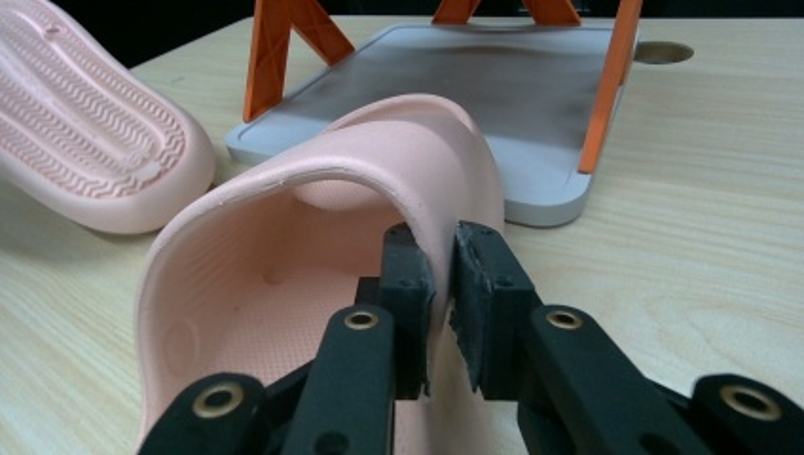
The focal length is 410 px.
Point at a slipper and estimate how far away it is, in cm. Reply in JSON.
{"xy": [107, 154], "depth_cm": 24.0}
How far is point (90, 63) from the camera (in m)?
0.269
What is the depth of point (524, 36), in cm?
35.9
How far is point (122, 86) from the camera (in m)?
0.262
